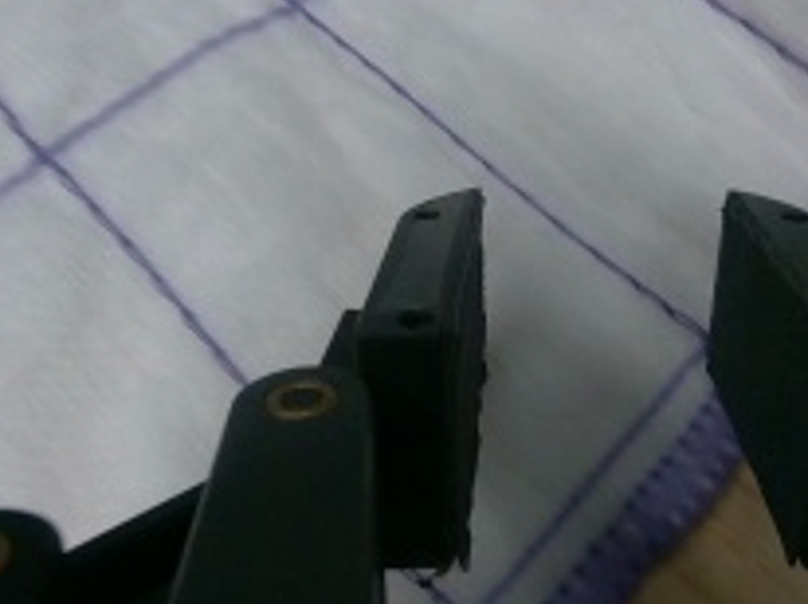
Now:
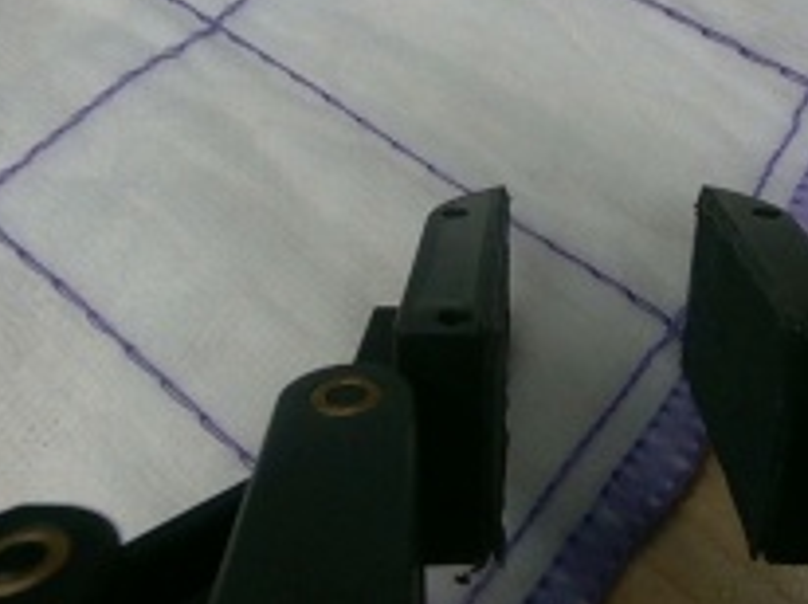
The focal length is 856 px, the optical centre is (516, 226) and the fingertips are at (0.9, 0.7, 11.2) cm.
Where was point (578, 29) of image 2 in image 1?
[649, 36]
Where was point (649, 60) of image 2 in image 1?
[718, 77]
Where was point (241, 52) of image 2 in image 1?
[317, 34]
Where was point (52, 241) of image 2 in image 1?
[124, 200]
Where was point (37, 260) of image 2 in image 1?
[108, 217]
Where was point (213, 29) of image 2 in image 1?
[293, 8]
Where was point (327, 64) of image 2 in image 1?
[398, 53]
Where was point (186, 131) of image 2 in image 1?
[258, 105]
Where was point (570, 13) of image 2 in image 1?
[643, 19]
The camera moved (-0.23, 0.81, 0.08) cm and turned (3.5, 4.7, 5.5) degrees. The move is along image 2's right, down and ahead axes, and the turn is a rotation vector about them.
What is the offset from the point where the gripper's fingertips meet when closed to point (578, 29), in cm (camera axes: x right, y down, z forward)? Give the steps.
In image 1: (649, 36)
Lens distortion: small
Corrected for the turn = (649, 36) rotated by (-3.5, -4.7, -5.5) degrees = (561, 83)
Parallax in y = 83 - 29 = 54 px
Pixels from centre = 83 - 226 = -143 px
Depth = (focal length * move down - pixels from centre * move ahead) / parallax = (856 * 0.81 - (-143) * 0.08) / 54 = (693.36 - (-11.44)) / 54 = 704.8 / 54 = 13.1 cm
Right of the camera = (x - centre x) * depth / focal length = (578 - 516) * 13.1 / 856 = 0.9 cm
Down from the camera = (y - centre y) * depth / focal length = (29 - 226) * 13.1 / 856 = -3.0 cm
From the fingertips = (right, down, depth) - fingertips = (0.9, -3.0, 13.1) - (0.9, 0.7, 11.2) = (0.0, -3.7, 1.9) cm
Between the fingers? no
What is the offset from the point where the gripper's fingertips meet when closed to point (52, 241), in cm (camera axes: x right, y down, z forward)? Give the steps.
In image 1: (124, 200)
Lens distortion: small
Corrected for the turn = (124, 200) rotated by (-3.5, -4.7, -5.5) degrees = (37, 295)
Parallax in y = 295 - 241 = 54 px
Pixels from centre = 295 - 226 = 69 px
Depth = (focal length * move down - pixels from centre * move ahead) / parallax = (856 * 0.81 - 69 * 0.08) / 54 = (693.36 - 5.52) / 54 = 687.84 / 54 = 12.7 cm
Right of the camera = (x - centre x) * depth / focal length = (52 - 516) * 12.7 / 856 = -6.9 cm
Down from the camera = (y - centre y) * depth / focal length = (241 - 226) * 12.7 / 856 = 0.2 cm
From the fingertips = (right, down, depth) - fingertips = (-6.9, 0.2, 12.7) - (0.9, 0.7, 11.2) = (-7.8, -0.5, 1.5) cm
Between the fingers? no
